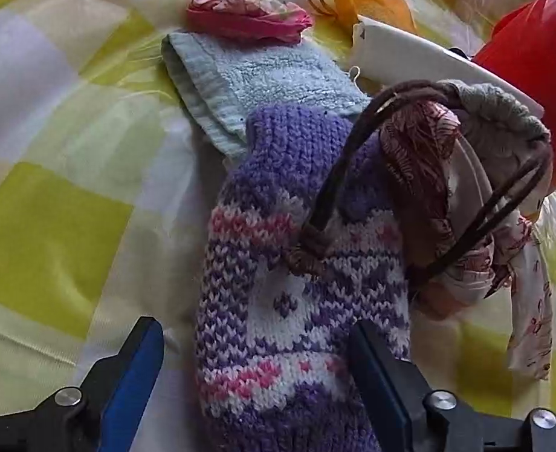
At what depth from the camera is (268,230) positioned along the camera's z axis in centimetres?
11.3

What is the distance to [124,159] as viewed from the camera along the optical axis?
14.4 cm

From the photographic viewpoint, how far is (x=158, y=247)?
13.5 cm

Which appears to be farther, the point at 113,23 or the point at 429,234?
the point at 113,23

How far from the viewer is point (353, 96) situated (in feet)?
0.532

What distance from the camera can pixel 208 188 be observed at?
6.03 inches

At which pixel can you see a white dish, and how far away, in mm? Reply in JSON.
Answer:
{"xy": [430, 63], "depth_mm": 205}

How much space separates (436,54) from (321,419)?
0.211 m

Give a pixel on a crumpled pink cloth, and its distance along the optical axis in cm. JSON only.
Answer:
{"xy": [249, 14], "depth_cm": 17.0}

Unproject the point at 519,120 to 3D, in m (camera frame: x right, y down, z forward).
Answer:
(0.095, -0.041, 0.119)

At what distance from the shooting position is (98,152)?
0.140 m

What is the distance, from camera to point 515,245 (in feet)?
0.442

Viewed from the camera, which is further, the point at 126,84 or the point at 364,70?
the point at 364,70

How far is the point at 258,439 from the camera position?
0.313ft

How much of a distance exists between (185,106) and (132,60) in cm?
4.1

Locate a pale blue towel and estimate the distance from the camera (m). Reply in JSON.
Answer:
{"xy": [261, 81], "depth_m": 0.158}

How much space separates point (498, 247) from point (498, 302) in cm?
8.4

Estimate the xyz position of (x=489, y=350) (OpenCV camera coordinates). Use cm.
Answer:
(12.1, 6.9, 17.8)

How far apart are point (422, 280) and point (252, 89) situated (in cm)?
10.6

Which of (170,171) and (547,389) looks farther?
(547,389)

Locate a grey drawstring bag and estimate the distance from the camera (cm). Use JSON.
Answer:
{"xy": [491, 111], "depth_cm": 12.2}
